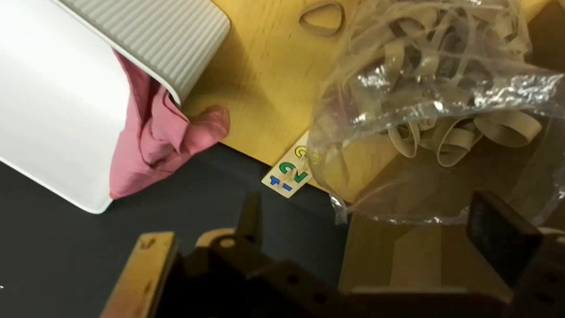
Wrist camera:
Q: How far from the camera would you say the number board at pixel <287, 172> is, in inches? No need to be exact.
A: 23 in
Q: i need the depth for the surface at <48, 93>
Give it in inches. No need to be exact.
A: 22 in
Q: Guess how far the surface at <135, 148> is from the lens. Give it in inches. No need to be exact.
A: 16 in
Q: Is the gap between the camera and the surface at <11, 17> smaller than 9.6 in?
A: No
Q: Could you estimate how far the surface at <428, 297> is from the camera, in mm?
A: 90 mm
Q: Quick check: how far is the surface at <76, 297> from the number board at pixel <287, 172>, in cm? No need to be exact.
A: 31 cm
